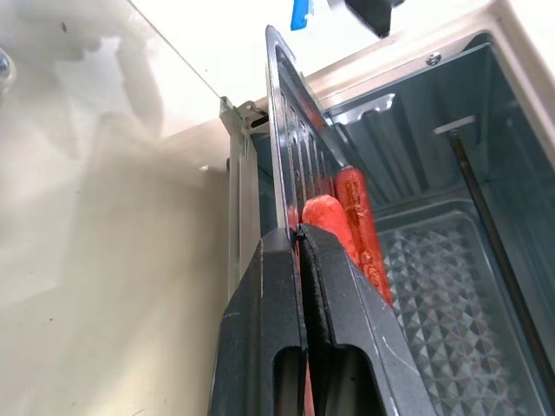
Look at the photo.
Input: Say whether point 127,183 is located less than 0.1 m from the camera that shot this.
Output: no
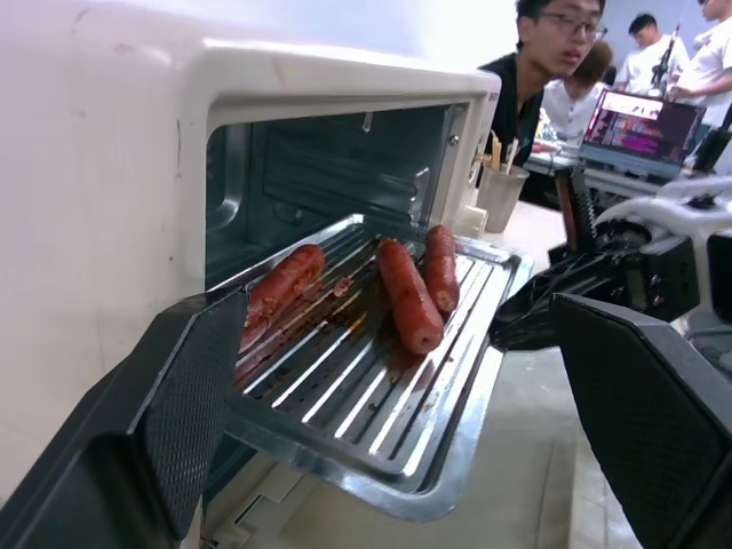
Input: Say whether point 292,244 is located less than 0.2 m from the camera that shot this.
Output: no
